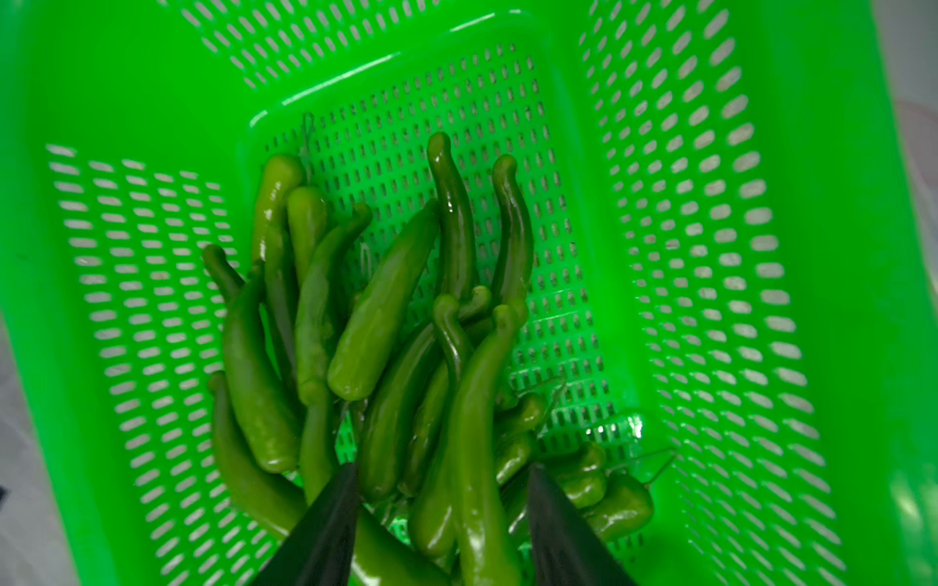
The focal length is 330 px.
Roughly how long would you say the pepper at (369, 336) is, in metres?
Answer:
0.093 metres.
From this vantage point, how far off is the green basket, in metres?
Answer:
0.111 metres.
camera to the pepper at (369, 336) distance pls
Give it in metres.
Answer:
0.134 metres.
